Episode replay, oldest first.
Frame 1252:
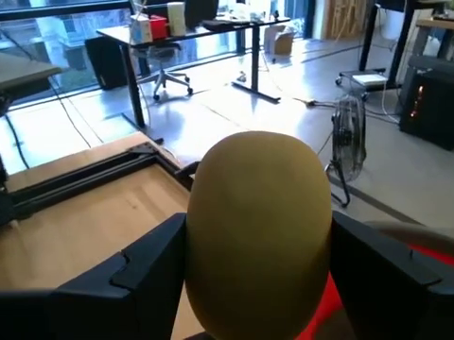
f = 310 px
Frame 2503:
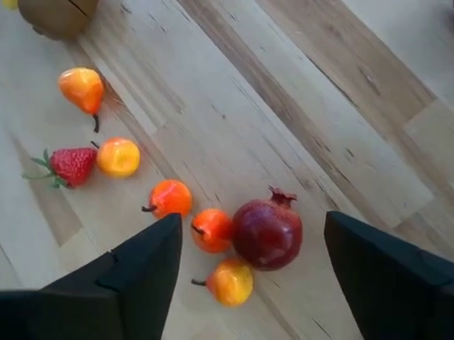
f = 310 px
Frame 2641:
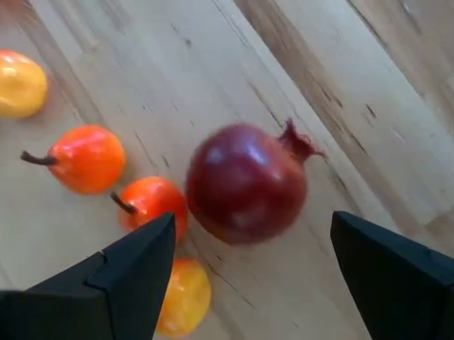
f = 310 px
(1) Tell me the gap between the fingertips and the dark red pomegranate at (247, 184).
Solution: around 1.4 centimetres
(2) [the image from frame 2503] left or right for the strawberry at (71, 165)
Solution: left
